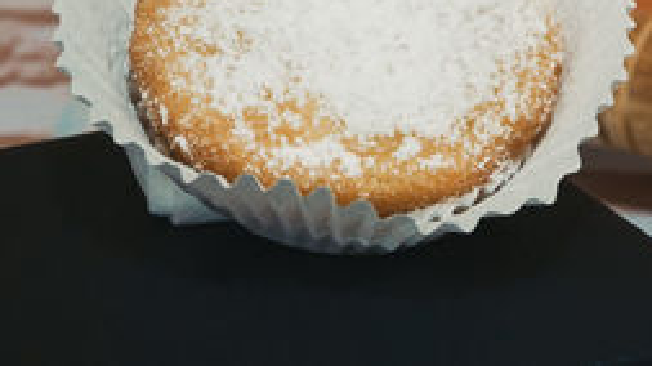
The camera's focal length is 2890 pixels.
Input: How far is the powdered sugar cupcake at column 341, row 45 from me, looking through this camera? A rough figure will do.
Output: 441 mm.
Input: Tell me how far into the scene the paper baking cup at column 318, row 212 sits, measured from the camera. A rough figure will do.
Output: 439 mm.
Input: Give me the range from the camera to the point at column 158, row 99. A rough figure will do.
Output: 445 mm.
Input: I'd like the distance from the camera to the point at column 228, row 104. A rough figure will do.
Output: 441 mm.
Input: Using depth, how far is the powdered sugar cupcake at column 341, row 45 from the paper baking cup at column 318, row 212? A rough figure will do.
Output: 26 mm.
